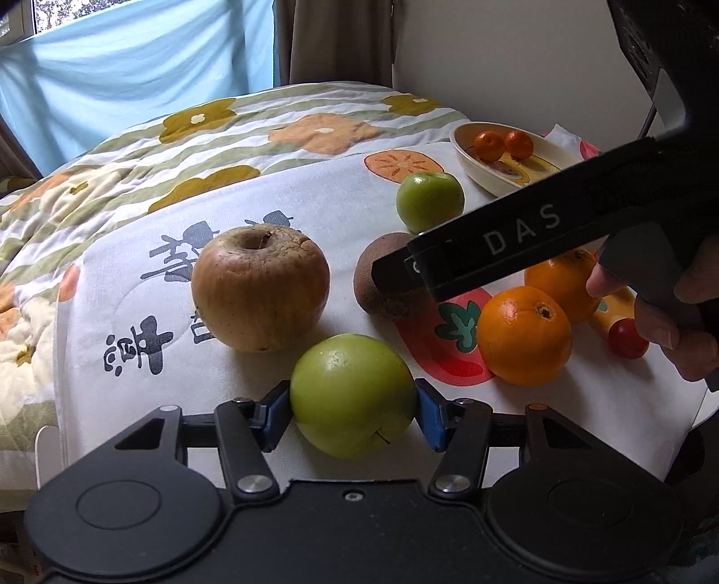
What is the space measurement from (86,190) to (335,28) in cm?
118.4

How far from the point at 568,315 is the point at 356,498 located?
7.55 inches

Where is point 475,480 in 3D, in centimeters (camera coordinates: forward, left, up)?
(6.2, -2.6, -3.6)

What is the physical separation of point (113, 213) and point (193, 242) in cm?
58.2

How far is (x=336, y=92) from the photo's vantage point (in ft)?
3.337

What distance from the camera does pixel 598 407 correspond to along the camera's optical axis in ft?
0.552

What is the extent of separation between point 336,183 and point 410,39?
4.388 ft

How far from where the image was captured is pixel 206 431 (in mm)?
93

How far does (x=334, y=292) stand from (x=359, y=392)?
11.2cm

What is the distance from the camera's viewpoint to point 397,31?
1.104 metres

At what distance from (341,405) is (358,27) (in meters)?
1.642

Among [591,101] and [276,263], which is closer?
[276,263]

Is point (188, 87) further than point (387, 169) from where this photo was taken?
Yes

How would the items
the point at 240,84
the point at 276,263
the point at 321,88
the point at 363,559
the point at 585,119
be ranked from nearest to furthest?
the point at 363,559 → the point at 276,263 → the point at 585,119 → the point at 321,88 → the point at 240,84

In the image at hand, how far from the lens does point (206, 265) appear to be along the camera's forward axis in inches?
5.88

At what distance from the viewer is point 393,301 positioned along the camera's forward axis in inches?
7.38

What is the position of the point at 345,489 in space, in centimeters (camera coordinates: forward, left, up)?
(6.2, 0.2, -3.7)

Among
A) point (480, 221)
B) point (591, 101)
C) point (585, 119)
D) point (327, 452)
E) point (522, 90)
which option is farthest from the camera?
point (522, 90)

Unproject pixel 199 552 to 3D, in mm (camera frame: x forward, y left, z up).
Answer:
(41, 26, -40)

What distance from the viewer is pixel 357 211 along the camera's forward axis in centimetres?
27.8

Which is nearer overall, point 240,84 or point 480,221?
point 480,221

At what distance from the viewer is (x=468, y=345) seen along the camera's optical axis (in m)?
0.198

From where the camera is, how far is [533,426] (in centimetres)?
8.4
